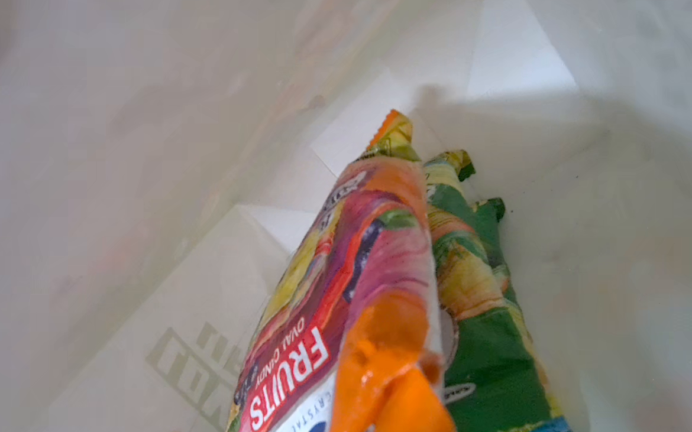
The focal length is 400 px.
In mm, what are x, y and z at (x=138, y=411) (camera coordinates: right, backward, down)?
(-97, -171, 85)

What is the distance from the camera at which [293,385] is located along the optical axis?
0.117 metres

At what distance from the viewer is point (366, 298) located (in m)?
0.103

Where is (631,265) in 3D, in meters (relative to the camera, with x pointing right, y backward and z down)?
(0.133, -0.197, 0.023)

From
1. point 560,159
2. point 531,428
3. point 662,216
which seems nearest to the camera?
point 531,428

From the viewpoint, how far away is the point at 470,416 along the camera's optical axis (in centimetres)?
16.1

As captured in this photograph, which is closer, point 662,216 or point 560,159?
point 662,216

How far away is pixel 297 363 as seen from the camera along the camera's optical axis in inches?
4.75

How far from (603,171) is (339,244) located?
15.9cm

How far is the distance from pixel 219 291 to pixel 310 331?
13.0cm

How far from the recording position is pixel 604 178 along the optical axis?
21.6 centimetres

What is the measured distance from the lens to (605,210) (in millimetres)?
211

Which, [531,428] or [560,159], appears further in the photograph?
[560,159]

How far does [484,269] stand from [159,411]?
0.538 feet

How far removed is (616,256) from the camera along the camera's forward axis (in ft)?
0.663

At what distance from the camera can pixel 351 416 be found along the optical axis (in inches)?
3.36

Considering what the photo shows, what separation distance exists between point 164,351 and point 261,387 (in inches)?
3.64

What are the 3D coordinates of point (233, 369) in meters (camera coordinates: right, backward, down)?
(-0.062, -0.208, 0.080)

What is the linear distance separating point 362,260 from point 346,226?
0.075 feet

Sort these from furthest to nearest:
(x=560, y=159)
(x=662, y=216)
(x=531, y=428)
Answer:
1. (x=560, y=159)
2. (x=662, y=216)
3. (x=531, y=428)

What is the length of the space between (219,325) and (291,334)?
0.347ft

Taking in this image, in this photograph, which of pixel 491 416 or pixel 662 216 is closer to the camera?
pixel 491 416

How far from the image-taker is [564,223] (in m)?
0.222
